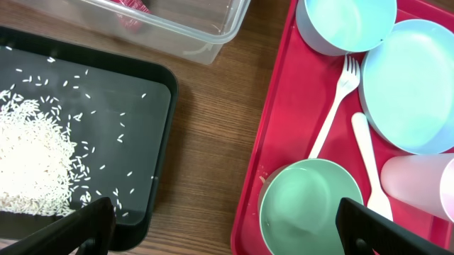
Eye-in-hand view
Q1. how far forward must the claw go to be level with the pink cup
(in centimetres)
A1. around 13.7 centimetres

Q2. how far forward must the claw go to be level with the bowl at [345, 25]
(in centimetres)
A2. around 26.9 centimetres

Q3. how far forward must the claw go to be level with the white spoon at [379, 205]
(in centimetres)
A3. around 15.4 centimetres

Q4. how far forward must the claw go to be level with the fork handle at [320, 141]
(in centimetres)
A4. around 18.4 centimetres

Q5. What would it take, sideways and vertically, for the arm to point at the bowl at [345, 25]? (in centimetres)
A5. right: 16.1 centimetres, then up: 6.1 centimetres

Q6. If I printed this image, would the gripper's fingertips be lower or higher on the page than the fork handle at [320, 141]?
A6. lower

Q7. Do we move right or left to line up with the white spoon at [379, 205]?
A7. right

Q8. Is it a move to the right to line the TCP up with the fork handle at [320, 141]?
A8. yes

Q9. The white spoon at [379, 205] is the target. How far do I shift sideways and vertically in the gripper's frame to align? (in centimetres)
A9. right: 20.0 centimetres, then down: 15.0 centimetres

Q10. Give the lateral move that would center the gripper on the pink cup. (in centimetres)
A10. right: 21.4 centimetres

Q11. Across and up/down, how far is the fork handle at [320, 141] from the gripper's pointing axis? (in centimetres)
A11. right: 11.9 centimetres, then down: 7.1 centimetres

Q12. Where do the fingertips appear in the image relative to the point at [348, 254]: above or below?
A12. above

